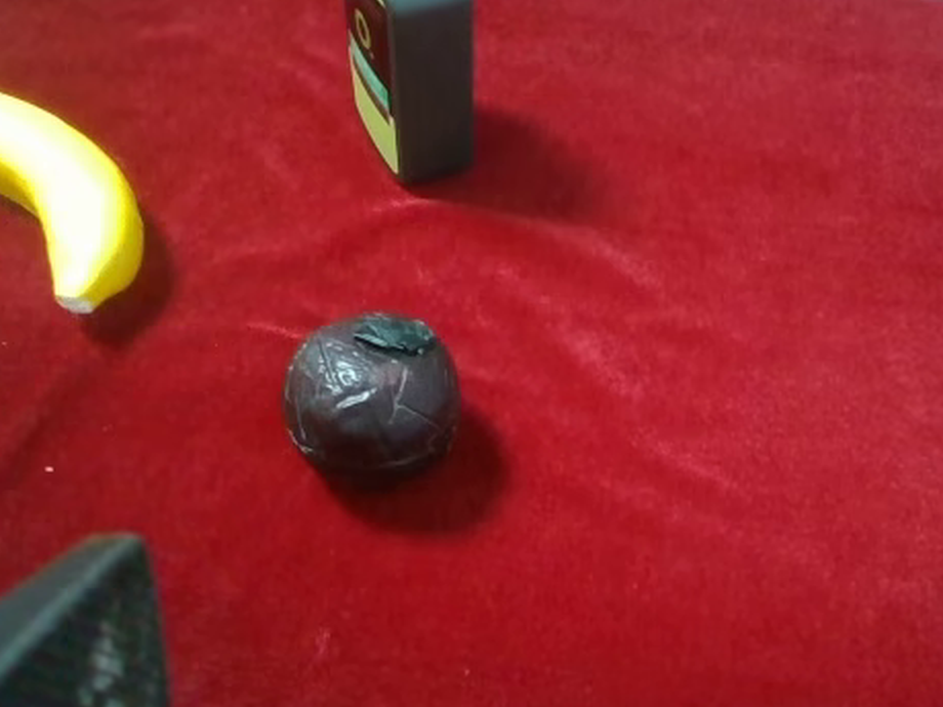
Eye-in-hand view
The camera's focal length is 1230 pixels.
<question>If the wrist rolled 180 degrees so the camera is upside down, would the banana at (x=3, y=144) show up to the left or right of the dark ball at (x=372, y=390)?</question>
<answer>Right</answer>
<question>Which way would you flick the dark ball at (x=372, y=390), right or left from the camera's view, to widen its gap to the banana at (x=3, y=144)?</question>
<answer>Right</answer>
